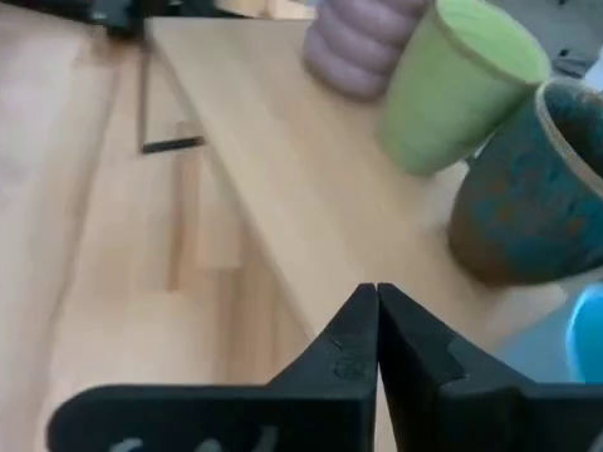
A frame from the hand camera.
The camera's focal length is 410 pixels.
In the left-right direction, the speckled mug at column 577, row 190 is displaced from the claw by 0.10 m right.
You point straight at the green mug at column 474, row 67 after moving 0.06 m right and 0.06 m up.
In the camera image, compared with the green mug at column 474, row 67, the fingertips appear lower.
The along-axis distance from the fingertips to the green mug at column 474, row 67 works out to 0.14 m.
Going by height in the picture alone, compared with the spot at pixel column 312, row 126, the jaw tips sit lower.
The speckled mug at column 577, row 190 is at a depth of 0.18 m.
